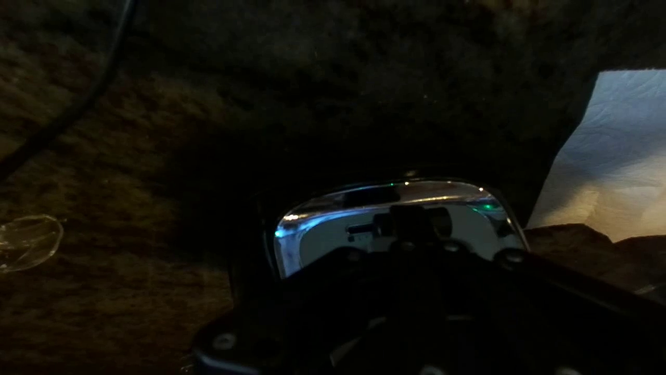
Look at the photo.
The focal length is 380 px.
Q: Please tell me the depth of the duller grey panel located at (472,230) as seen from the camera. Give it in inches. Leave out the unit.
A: 8.0
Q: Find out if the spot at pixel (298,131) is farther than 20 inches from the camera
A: No.
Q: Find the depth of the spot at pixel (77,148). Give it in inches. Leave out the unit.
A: 7.5
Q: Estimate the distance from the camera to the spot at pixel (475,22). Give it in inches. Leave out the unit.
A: 7.3
